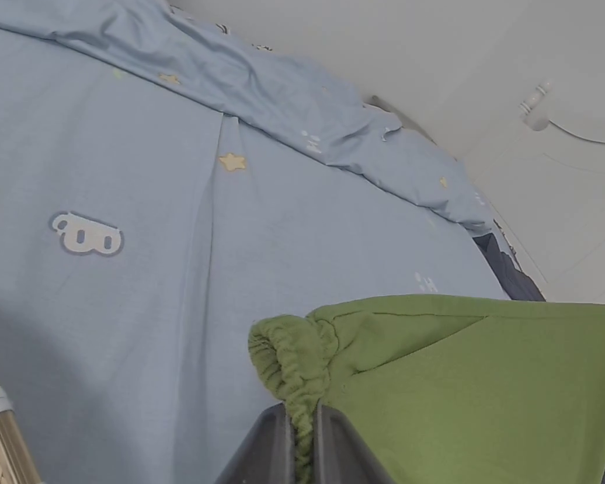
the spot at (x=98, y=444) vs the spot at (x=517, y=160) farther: the spot at (x=517, y=160)
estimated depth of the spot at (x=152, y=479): 0.112 m
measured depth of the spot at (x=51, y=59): 0.276 m
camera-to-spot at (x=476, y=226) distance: 0.730 m
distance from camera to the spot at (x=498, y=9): 1.165 m
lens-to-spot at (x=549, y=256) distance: 0.858 m
